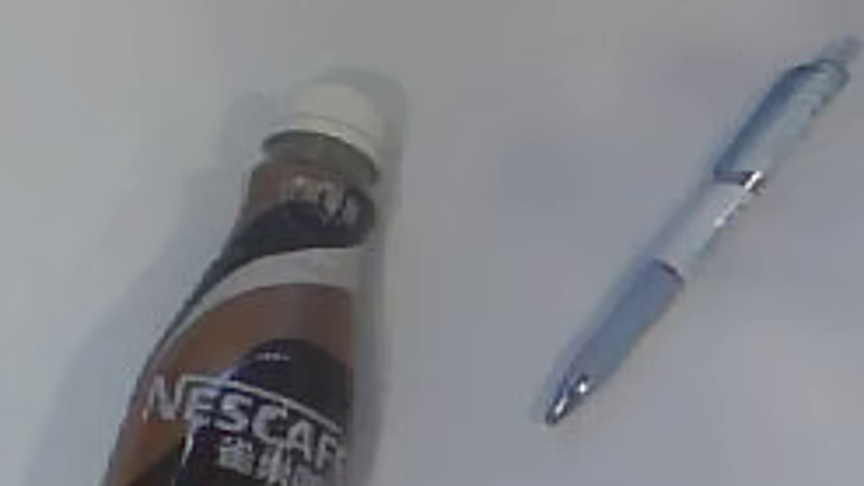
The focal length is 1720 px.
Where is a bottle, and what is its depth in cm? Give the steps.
Pixel: (232, 459)
Endpoints: (149, 360), (351, 427)
Apparent size = sqrt((351 - 149)**2 + (427 - 360)**2) = 213 px
Actual size ~ 5.3 cm
Depth = focal length * actual size / apparent size = 1720 * 5.3 / 213 = 42.8 cm
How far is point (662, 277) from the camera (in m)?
0.477
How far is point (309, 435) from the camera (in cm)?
41.4
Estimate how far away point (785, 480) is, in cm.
46.8
